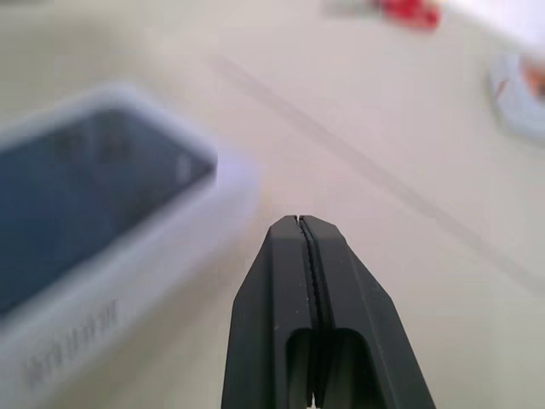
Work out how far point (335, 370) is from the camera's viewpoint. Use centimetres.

About 6.1 cm.

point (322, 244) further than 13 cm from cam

No.

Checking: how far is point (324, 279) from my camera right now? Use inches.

About 2.6 in.

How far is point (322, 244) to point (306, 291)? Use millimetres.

About 15 mm.

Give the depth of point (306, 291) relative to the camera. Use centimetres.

About 6.3 cm.

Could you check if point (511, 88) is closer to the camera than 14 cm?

No.

